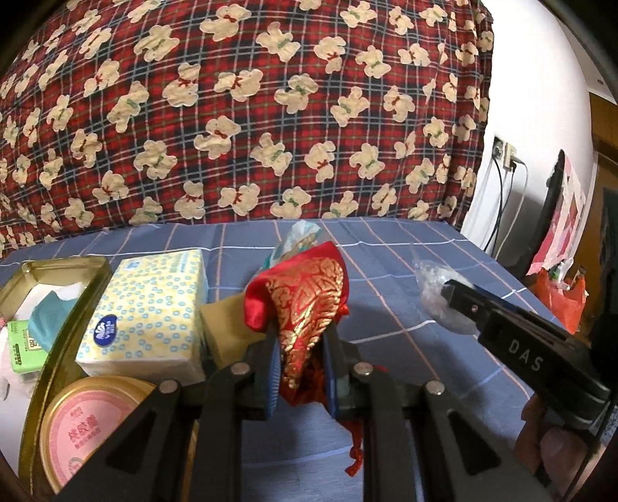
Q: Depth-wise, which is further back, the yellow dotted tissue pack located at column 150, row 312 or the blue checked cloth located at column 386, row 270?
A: the blue checked cloth
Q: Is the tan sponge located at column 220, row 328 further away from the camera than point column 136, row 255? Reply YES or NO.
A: NO
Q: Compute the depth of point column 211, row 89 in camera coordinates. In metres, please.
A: 0.266 metres
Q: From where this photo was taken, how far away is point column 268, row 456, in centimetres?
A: 11.0 centimetres
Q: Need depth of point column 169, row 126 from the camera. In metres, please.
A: 0.277 metres
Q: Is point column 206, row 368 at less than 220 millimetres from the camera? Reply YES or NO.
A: YES
